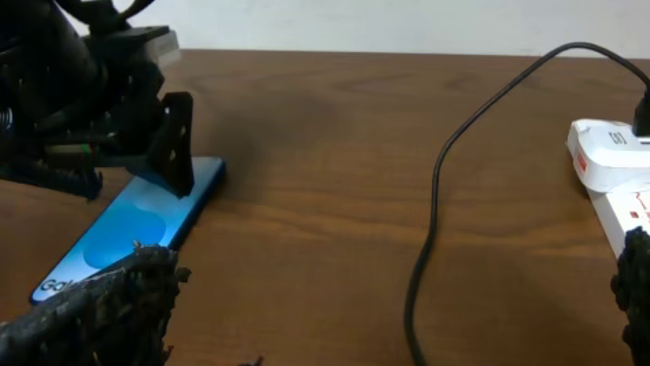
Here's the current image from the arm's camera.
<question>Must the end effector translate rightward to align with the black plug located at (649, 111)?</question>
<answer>yes</answer>
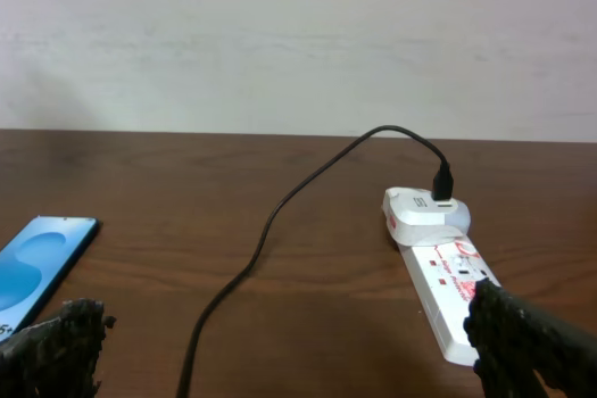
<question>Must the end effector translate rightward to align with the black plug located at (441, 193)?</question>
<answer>yes</answer>
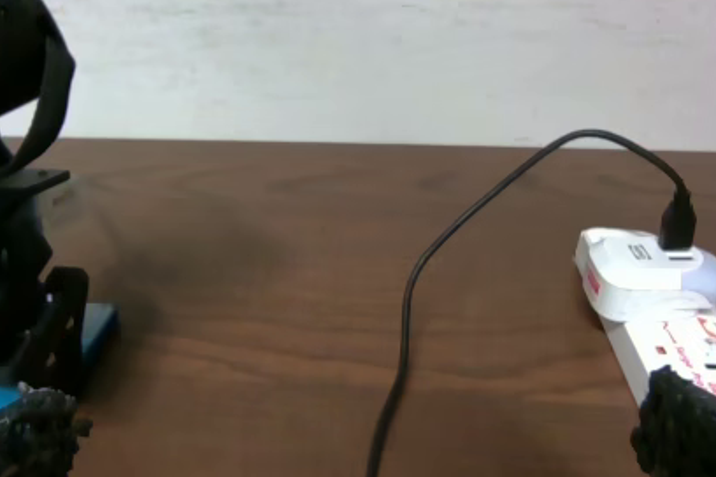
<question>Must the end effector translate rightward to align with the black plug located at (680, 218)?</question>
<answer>yes</answer>
